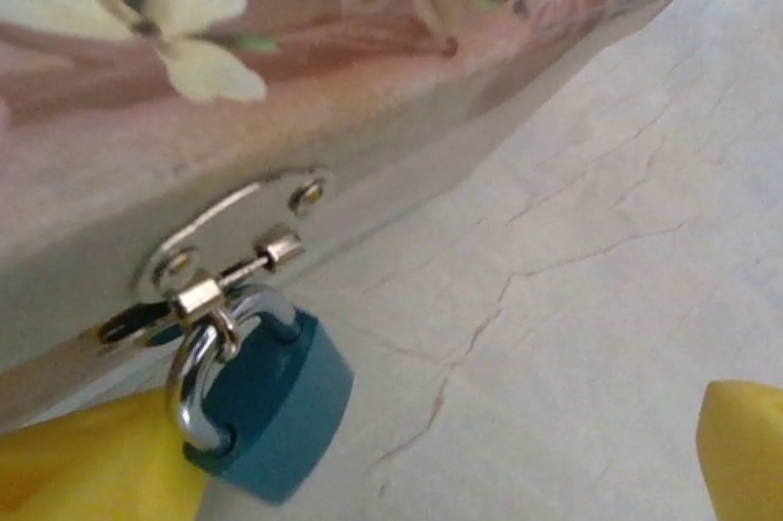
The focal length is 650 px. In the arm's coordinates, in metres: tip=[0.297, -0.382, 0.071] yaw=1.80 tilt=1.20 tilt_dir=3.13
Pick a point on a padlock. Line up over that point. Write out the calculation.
Padlock: at (276, 411)
Spot straight below the gripper: (316, 489)
Offset right in the picture ≈ -0.024 m
Offset up in the picture ≈ -0.003 m
Picture right, in the arm's axes = (cos(yaw), sin(yaw)) = (cos(1.80), sin(1.80)) = (-0.227, 0.974)
Picture up, in the arm's axes = (-sin(yaw), cos(yaw)) = (-0.974, -0.227)
Move = offset right · picture right + offset up · picture up = -0.024 · (-0.227, 0.974) + (-0.003) · (-0.974, -0.227) = (0.008, -0.023) m
Target = tip + move = (0.297, -0.382) + (0.008, -0.023) = (0.305, -0.405) m
Distance to move = √(0.008² + (-0.023)²) = 0.024 m
Already lined up (within 0.02 m)? 0.024 ≥ 0.02, so no
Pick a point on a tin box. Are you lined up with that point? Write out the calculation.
Tin box: at (259, 23)
Spot straight below the gripper: (316, 489)
Offset right in the picture ≈ -0.044 m
Offset up in the picture ≈ 0.023 m
Picture right, in the arm's axes = (cos(yaw), sin(yaw)) = (cos(1.80), sin(1.80)) = (-0.227, 0.974)
Picture up, in the arm's axes = (-sin(yaw), cos(yaw)) = (-0.974, -0.227)
Move = offset right · picture right + offset up · picture up = -0.044 · (-0.227, 0.974) + 0.023 · (-0.974, -0.227) = (-0.012, -0.048) m
Target = tip + move = (0.297, -0.382) + (-0.012, -0.048) = (0.285, -0.430) m
Distance to move = √((-0.012)² + (-0.048)²) = 0.049 m
Lined up (within 0.02 m)? 0.049 ≥ 0.02, so no
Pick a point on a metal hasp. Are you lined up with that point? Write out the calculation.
Metal hasp: at (226, 262)
Spot straight below the gripper: (316, 489)
Offset right in the picture ≈ -0.038 m
Offset up in the picture ≈ 0.008 m
Picture right, in the arm's axes = (cos(yaw), sin(yaw)) = (cos(1.80), sin(1.80)) = (-0.227, 0.974)
Picture up, in the arm's axes = (-sin(yaw), cos(yaw)) = (-0.974, -0.227)
Move = offset right · picture right + offset up · picture up = -0.038 · (-0.227, 0.974) + 0.008 · (-0.974, -0.227) = (0.001, -0.039) m
Target = tip + move = (0.297, -0.382) + (0.001, -0.039) = (0.298, -0.421) m
Distance to move = √(0.001² + (-0.039)²) = 0.039 m
Lined up (within 0.02 m)? 0.039 ≥ 0.02, so no
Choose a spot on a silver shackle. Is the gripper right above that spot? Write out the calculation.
Silver shackle: at (193, 378)
Spot straight below the gripper: (316, 489)
Offset right in the picture ≈ -0.036 m
Offset up in the picture ≈ -0.002 m
Picture right, in the arm's axes = (cos(yaw), sin(yaw)) = (cos(1.80), sin(1.80)) = (-0.227, 0.974)
Picture up, in the arm's axes = (-sin(yaw), cos(yaw)) = (-0.974, -0.227)
Move = offset right · picture right + offset up · picture up = -0.036 · (-0.227, 0.974) + (-0.002) · (-0.974, -0.227) = (0.010, -0.035) m
Target = tip + move = (0.297, -0.382) + (0.010, -0.035) = (0.307, -0.417) m
Distance to move = √(0.010² + (-0.035)²) = 0.036 m
Lined up (within 0.02 m)? 0.036 ≥ 0.02, so no
